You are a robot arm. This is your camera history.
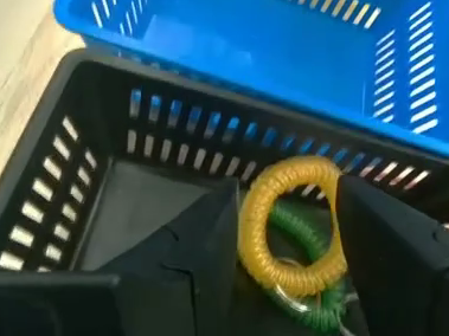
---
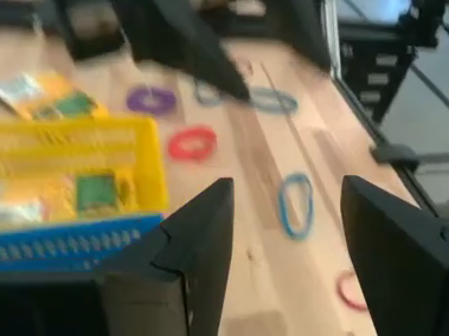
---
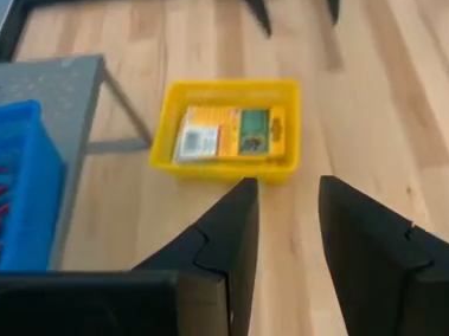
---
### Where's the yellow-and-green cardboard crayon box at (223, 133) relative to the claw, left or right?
Left.

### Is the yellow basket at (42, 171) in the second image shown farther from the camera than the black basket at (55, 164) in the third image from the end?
Yes.

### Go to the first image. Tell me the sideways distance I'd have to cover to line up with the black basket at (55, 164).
Left by 7.2cm.

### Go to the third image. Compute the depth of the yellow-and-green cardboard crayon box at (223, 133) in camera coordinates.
43.4cm.

